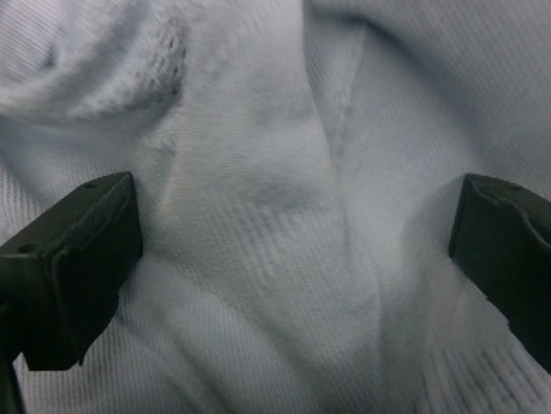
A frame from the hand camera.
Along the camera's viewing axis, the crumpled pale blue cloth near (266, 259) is 9.5 centimetres out.
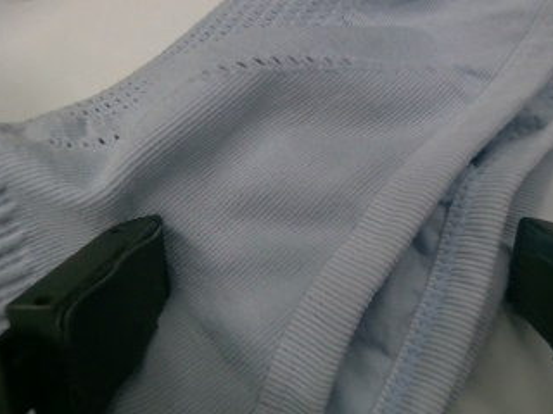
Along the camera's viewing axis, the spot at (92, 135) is 9.7 centimetres out.
